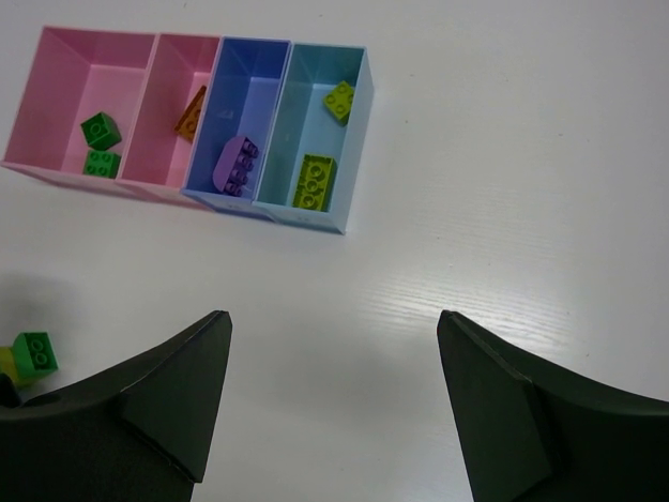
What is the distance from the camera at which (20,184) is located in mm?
533

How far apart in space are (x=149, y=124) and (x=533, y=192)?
398 mm

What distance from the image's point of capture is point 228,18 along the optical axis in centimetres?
51.3

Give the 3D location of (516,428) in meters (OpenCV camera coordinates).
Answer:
(0.037, 0.036, 0.085)

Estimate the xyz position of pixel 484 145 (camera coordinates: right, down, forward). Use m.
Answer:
(0.152, -0.107, 0.423)

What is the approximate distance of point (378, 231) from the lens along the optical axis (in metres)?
0.429

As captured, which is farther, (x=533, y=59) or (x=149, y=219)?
(x=149, y=219)

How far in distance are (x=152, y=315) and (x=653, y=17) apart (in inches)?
23.64

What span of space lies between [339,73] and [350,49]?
45 millimetres

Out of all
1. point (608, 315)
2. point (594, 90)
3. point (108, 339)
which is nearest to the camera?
point (608, 315)

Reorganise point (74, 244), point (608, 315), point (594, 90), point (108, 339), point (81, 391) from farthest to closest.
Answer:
point (74, 244) > point (108, 339) > point (594, 90) > point (608, 315) > point (81, 391)

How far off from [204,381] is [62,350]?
461 mm

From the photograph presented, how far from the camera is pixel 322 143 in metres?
0.454

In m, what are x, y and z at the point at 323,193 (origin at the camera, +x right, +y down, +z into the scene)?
(-0.010, -0.057, 0.420)

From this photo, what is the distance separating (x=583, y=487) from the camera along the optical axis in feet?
0.212

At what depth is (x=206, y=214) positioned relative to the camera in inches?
18.58

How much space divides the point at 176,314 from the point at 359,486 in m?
0.257

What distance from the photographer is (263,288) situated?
44.3 cm

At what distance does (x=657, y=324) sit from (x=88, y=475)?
0.444 meters

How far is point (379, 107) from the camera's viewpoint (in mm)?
453

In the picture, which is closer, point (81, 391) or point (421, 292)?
point (81, 391)

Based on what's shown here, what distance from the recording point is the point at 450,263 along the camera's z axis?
0.409 metres

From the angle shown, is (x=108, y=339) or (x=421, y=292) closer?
(x=421, y=292)
